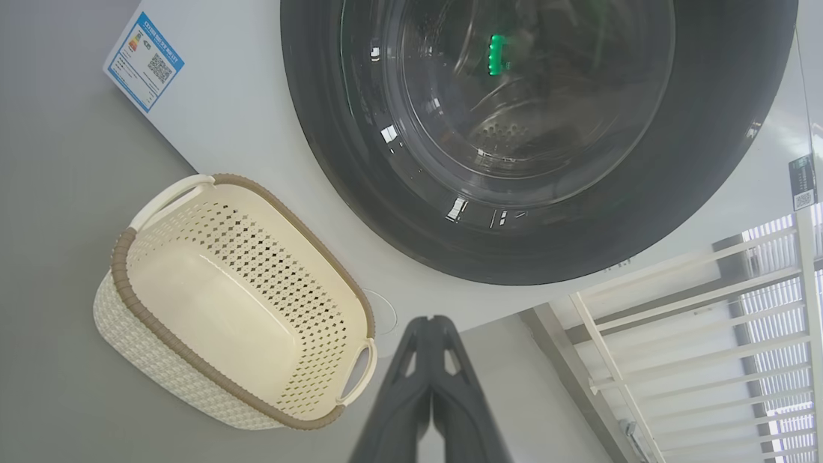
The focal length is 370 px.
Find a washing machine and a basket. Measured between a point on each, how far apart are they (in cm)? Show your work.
Washing machine: at (512, 147), depth ≈ 44.2 cm
Basket: at (233, 309), depth ≈ 50.2 cm
Gap across the image ≈ 42.6 cm
Depth gap = 50.2 - 44.2 = 6.0 cm
Straight-line distance = √(gap across the image² + depth gap²) = √(42.6² + 6.0²) = 43.0 cm
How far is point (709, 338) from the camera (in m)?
1.544
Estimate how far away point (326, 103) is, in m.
0.380
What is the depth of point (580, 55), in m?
0.373
